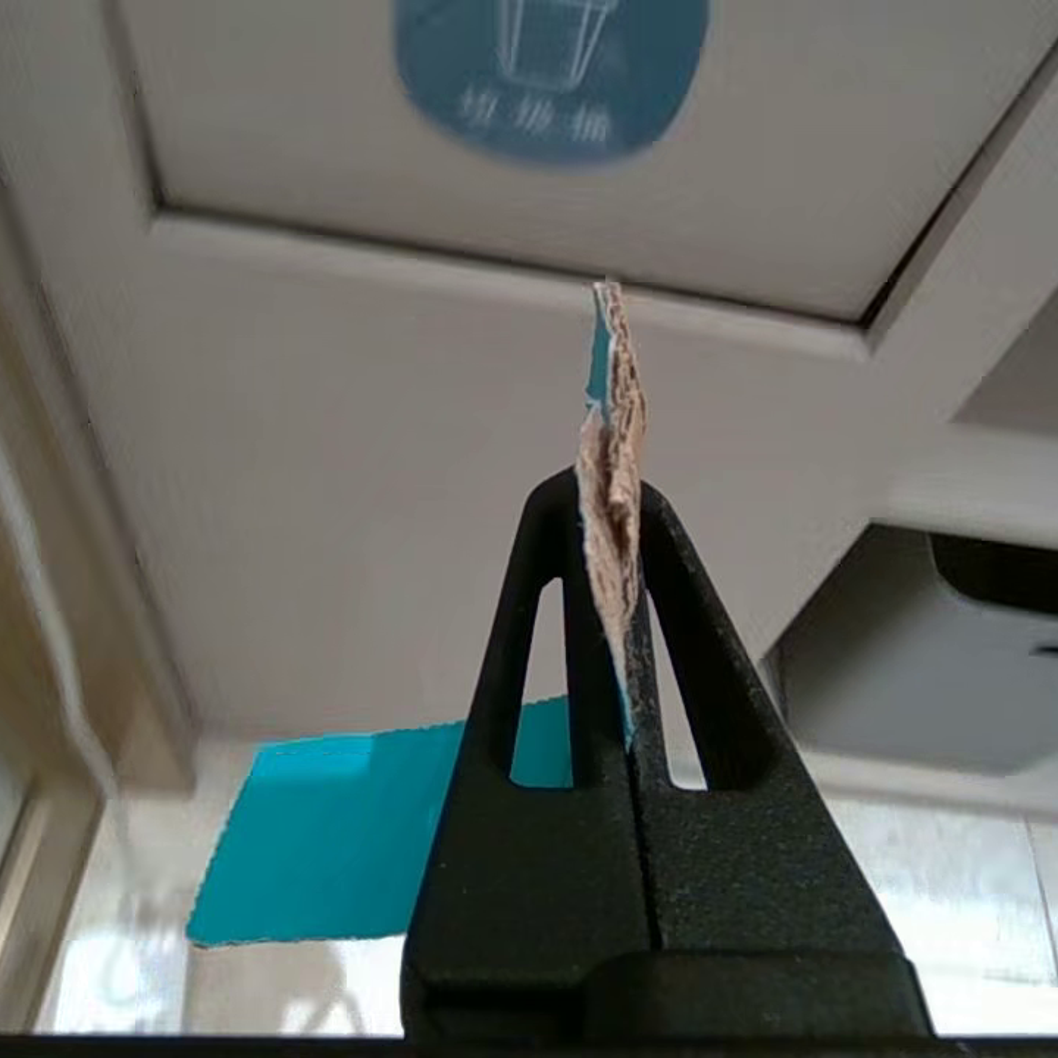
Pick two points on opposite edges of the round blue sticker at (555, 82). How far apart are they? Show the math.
Physical size ≈ 9.1 cm
Endpoints: (403, 82), (691, 82)
Size in pixels = 691 − 403 = 288 px
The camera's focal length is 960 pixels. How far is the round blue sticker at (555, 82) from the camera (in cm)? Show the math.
Depth = focal length × physical size ÷ size in pixels = 960 × 9.1 ÷ 288 = 30.3 cm
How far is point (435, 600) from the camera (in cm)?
56.2
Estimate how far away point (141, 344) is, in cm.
39.4
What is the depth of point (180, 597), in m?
0.566
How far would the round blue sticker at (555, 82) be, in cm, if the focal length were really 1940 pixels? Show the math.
Depth = focal length × physical size ÷ size in pixels = 1940 × 9.1 ÷ 288 = 61.3 cm
